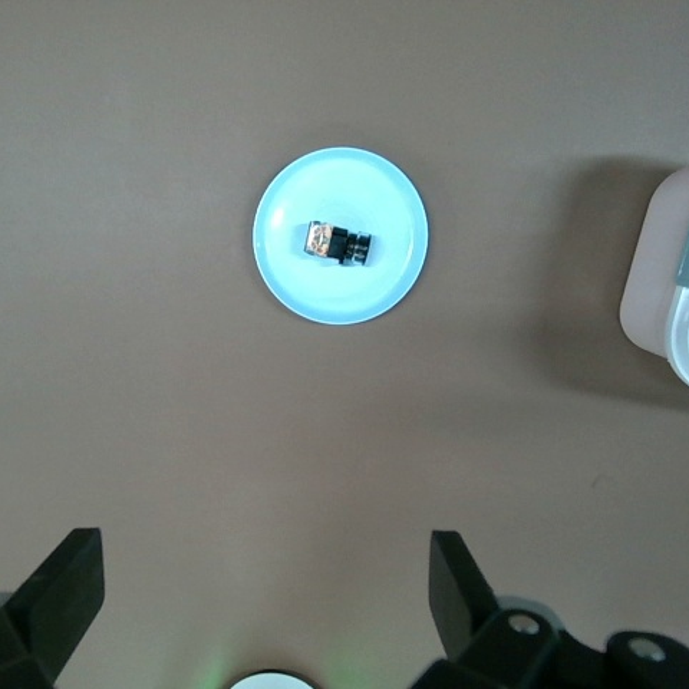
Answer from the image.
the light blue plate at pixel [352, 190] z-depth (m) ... 0.59
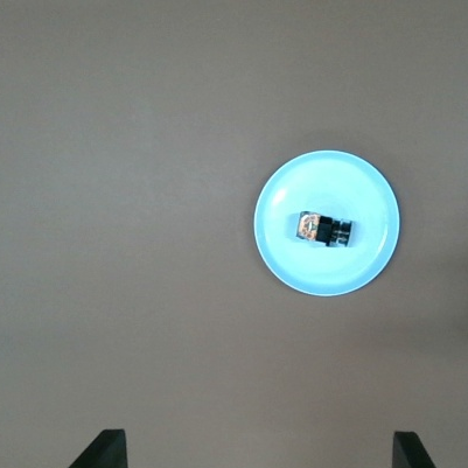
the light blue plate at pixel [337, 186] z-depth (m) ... 0.58
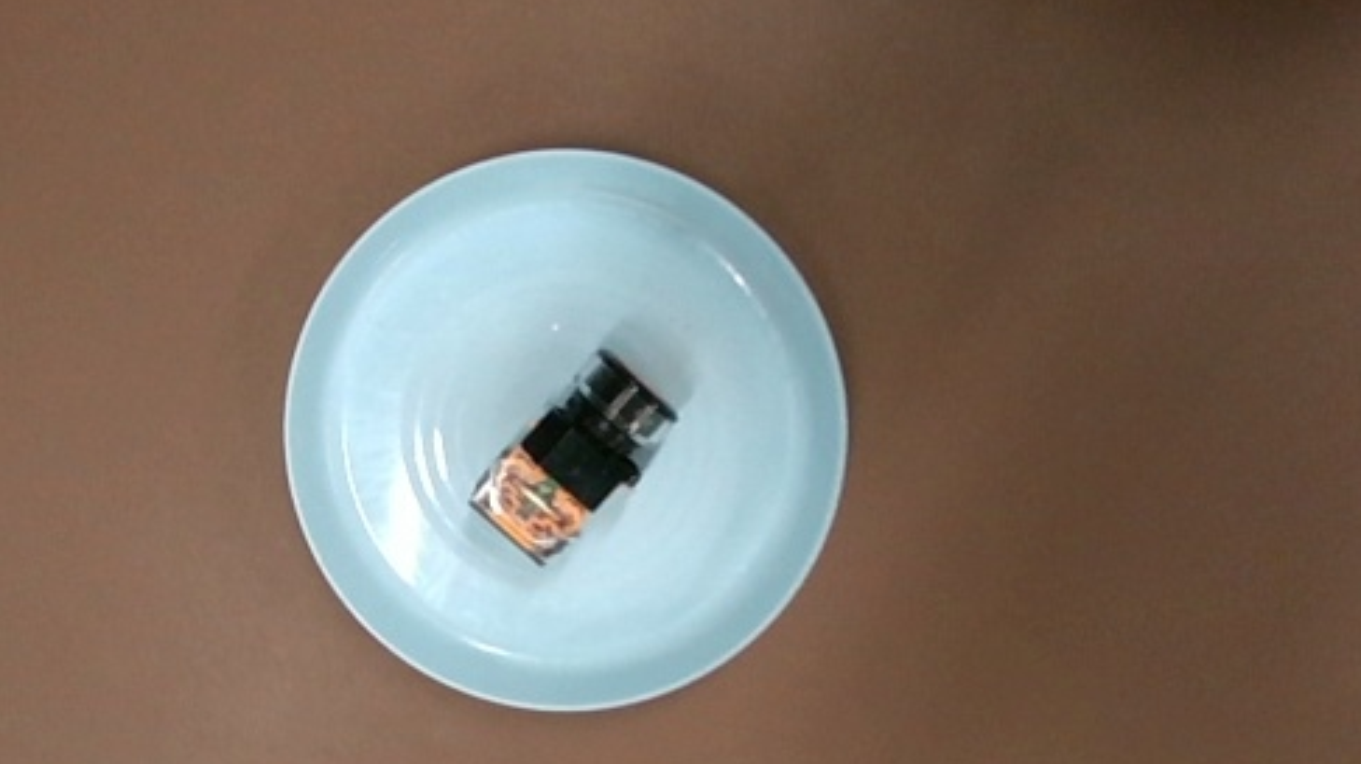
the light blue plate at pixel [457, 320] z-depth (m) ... 0.36
